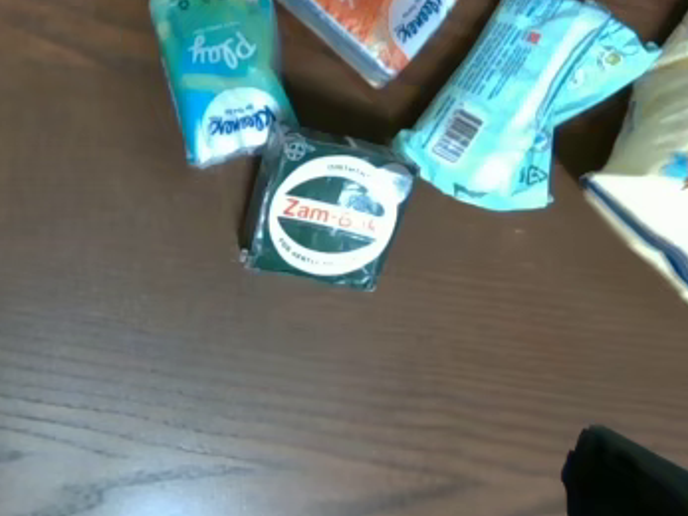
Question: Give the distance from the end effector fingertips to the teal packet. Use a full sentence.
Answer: The gap from the gripper tips to the teal packet is around 0.251 meters.

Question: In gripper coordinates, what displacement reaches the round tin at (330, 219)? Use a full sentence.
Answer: Move the gripper 0.034 meters to the right, 0.043 meters down and 0.181 meters forward.

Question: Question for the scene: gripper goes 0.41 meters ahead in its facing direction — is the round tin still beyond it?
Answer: No

